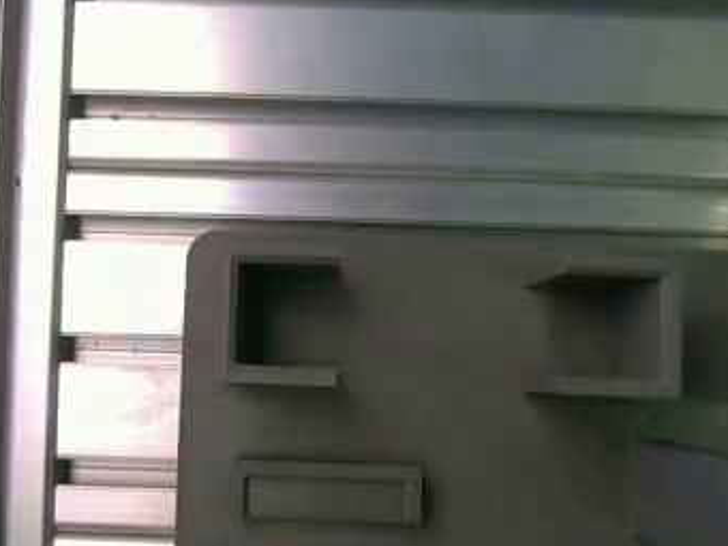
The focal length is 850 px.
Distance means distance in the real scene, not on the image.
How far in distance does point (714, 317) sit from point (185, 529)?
181 mm

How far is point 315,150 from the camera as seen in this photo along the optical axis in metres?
0.283

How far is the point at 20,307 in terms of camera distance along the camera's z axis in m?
0.269

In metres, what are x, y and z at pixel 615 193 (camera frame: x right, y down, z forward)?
(0.082, -0.026, 0.289)

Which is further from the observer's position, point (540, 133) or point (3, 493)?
point (540, 133)

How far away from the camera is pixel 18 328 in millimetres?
269

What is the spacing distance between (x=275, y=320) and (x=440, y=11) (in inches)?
4.60

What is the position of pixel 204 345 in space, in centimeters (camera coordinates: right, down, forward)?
(-5.1, 2.3, 26.6)

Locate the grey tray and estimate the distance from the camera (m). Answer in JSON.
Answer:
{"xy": [512, 431], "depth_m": 0.271}

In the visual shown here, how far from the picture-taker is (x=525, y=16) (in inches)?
11.55

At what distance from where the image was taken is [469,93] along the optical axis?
0.289 meters

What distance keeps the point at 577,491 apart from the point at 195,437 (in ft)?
0.399

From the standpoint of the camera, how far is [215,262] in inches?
10.65

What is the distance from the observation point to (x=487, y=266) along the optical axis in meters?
0.276

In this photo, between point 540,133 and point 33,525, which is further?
point 540,133

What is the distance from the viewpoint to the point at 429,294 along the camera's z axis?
0.274m
